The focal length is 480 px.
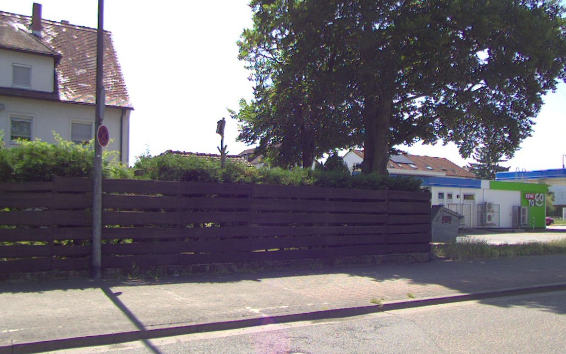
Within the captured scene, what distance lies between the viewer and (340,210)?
1266 centimetres

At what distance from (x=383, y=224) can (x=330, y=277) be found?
3832 mm

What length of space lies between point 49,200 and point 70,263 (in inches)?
45.4

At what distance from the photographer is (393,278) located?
9.74m

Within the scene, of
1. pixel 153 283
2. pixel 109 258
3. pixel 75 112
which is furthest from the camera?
pixel 75 112

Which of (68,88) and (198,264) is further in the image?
(68,88)

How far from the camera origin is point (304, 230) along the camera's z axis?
1148 cm

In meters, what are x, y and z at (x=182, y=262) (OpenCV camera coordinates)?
(-2.08, 1.70, 9.82)

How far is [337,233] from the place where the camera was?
13020mm

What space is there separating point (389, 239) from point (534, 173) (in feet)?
121

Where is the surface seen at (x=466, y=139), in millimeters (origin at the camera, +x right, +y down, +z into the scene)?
(8031, -1549, 21905)

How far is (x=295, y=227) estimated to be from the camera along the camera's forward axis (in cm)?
1132

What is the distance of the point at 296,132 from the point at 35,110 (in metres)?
14.2

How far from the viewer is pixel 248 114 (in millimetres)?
22175

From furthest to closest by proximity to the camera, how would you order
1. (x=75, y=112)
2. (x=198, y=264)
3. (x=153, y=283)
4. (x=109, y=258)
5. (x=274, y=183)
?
(x=75, y=112) > (x=274, y=183) > (x=198, y=264) > (x=109, y=258) > (x=153, y=283)

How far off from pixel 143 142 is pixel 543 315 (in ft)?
36.8

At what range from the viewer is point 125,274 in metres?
9.06

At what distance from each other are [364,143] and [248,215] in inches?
352

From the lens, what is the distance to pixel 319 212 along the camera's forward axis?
13277 millimetres

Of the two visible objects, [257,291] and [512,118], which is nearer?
[257,291]

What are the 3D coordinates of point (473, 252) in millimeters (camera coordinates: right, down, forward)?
(5730, 2206, 14912)

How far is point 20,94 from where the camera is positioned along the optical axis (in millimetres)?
24291

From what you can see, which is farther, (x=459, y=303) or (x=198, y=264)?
(x=198, y=264)
